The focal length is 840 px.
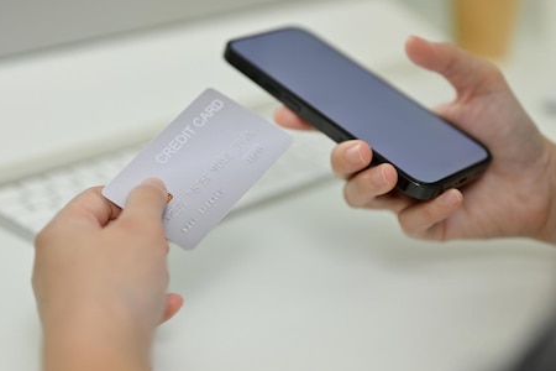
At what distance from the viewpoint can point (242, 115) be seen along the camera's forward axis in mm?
449

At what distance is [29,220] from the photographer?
0.51 metres

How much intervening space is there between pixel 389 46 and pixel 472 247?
13.0 inches

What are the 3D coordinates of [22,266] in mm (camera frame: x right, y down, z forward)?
(-148, 47, 485)

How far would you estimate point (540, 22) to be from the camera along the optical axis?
0.99 m

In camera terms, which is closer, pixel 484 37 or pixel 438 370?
pixel 438 370

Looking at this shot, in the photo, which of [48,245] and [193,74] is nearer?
[48,245]

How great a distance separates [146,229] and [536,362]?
7.8 inches

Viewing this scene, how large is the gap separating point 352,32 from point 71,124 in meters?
0.33

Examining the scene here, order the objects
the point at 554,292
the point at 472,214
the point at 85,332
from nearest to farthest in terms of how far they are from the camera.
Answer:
the point at 554,292
the point at 85,332
the point at 472,214

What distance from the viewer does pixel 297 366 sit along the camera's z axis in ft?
1.36

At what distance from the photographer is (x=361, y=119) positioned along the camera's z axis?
50cm

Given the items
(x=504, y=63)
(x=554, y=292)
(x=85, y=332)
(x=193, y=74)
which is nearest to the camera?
(x=554, y=292)

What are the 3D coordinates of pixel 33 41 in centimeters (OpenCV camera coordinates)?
(-19, -11, 66)

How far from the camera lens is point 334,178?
2.02 ft

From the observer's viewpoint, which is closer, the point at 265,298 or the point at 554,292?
the point at 554,292

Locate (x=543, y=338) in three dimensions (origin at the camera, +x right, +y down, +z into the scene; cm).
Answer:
(7, 4, 23)

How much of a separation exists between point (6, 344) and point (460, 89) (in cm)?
32

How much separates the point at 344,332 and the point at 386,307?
4 centimetres

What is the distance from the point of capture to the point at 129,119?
62cm

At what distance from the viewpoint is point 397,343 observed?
436 millimetres

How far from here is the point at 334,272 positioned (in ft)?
1.64

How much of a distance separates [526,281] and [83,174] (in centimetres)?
29
